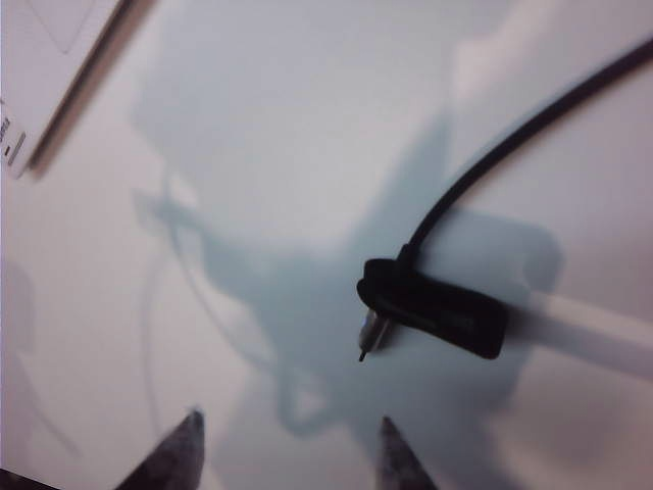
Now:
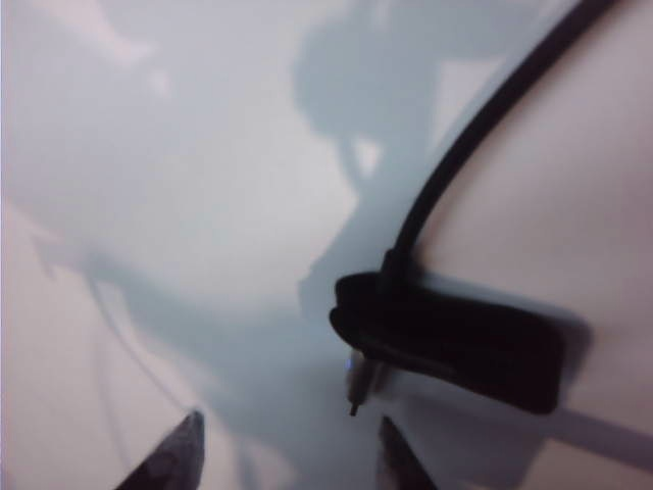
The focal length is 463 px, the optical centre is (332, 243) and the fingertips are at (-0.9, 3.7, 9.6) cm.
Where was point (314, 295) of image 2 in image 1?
[347, 268]
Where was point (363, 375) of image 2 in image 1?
[374, 328]
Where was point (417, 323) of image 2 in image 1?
[420, 295]
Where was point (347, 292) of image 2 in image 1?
[371, 269]
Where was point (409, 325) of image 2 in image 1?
[414, 295]
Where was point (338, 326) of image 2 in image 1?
[361, 292]
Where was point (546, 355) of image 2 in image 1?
[498, 322]
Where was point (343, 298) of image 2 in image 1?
[367, 273]
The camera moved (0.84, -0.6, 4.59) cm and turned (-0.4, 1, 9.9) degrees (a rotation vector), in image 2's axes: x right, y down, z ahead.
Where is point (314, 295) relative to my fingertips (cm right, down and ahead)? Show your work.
Match in image 1: (347, 268)
Lens distortion: small
Without the rotation = (347, 268) rotated by (0.4, -1, -9.9) degrees = (343, 263)
Parallax in y = 263 − 295 = -32 px
Pixels from centre = 263 − 243 = 20 px
Depth = (focal length × move down − pixels from centre × move ahead) ÷ parallax = (463 × (-0.6) − 20 × 4.59) ÷ (-32) = (-277.8 − 91.8) ÷ (-32) = -369.6 ÷ (-32) = 11.6 cm
Right of the camera = (x − centre x) × depth ÷ focal length = (314 − 332) × 11.6 ÷ 463 = -0.5 cm
Down from the camera = (y − centre y) × depth ÷ focal length = (295 − 243) × 11.6 ÷ 463 = 1.3 cm
From the fingertips = (right, down, depth) − fingertips = (-0.5, 1.3, 11.6) − (-0.9, 3.7, 9.6) = (0.4, -2.4, 2.0) cm
Would closing now pinch that exact spot? no
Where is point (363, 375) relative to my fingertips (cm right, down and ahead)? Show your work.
Match in image 1: (374, 328)
Lens distortion: small
Without the rotation = (374, 328) rotated by (0.4, -1, -9.9) degrees = (380, 317)
Parallax in y = 317 − 375 = -58 px
Pixels from centre = 317 − 243 = 74 px
Depth = (focal length × move down − pixels from centre × move ahead) ÷ parallax = (463 × (-0.6) − 74 × 4.59) ÷ (-58) = (-277.8 − 339.66) ÷ (-58) = -617.46 ÷ (-58) = 10.6 cm
Right of the camera = (x − centre x) × depth ÷ focal length = (363 − 332) × 10.6 ÷ 463 = 0.7 cm
Down from the camera = (y − centre y) × depth ÷ focal length = (375 − 243) × 10.6 ÷ 463 = 3.0 cm
From the fingertips = (right, down, depth) − fingertips = (0.7, 3.0, 10.6) − (-0.9, 3.7, 9.6) = (1.6, -0.7, 1.0) cm
Would closing now pinch that exact spot? maybe
